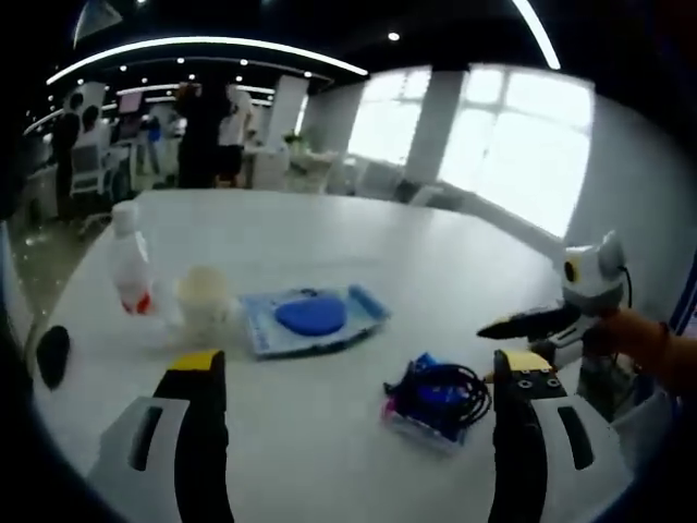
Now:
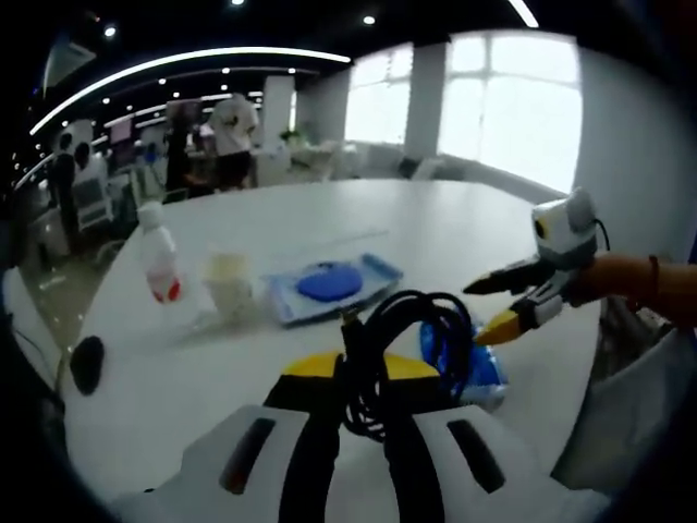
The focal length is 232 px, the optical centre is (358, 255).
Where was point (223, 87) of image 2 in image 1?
[238, 78]
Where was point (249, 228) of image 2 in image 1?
[235, 234]
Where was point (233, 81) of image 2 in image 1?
[249, 74]
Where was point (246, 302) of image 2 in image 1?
[219, 324]
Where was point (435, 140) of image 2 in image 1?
[437, 166]
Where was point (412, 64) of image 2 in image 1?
[427, 87]
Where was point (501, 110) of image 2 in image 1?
[507, 146]
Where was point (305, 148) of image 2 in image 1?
[306, 154]
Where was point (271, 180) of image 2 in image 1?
[267, 180]
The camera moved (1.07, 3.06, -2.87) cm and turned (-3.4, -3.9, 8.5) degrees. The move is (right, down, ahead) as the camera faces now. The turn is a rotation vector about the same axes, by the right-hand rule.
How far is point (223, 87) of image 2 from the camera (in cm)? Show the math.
Match in image 1: (238, 78)
Lens distortion: too large to triangulate
Depth ≈ 401.4 cm
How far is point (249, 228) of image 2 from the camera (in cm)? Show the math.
Match in image 1: (235, 234)
Lens distortion: too large to triangulate
Depth ≈ 54.4 cm
